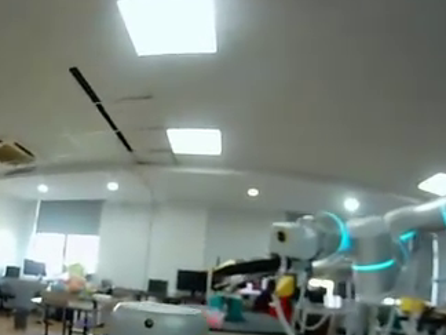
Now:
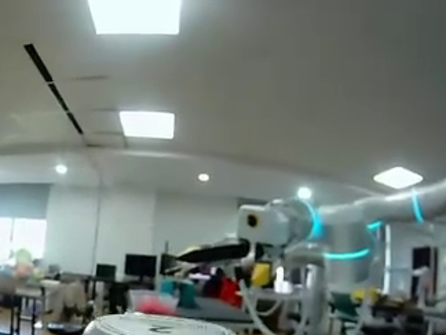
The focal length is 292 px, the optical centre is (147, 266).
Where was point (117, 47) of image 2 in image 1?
[159, 67]
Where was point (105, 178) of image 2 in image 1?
[156, 195]
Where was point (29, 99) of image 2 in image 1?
[78, 120]
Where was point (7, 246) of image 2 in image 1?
[60, 261]
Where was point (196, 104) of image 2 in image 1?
[240, 119]
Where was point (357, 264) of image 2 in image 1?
[383, 274]
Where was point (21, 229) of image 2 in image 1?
[74, 245]
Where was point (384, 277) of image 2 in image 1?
[432, 288]
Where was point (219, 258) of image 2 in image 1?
[251, 272]
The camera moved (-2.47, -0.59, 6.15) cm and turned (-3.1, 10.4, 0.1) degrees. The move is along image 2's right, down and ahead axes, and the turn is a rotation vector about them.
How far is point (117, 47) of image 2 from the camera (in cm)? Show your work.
Match in image 1: (159, 67)
Lens distortion: too large to triangulate
Depth by eye ≈ 179.7 cm
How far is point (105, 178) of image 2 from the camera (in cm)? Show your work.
Match in image 1: (156, 195)
Lens distortion: small
Without the rotation = (156, 195) rotated by (3.1, -10.4, -0.1) degrees = (102, 177)
Shift in x = 102 - 105 = -3 px, too small to triangulate
Depth by eye ≈ 491.7 cm
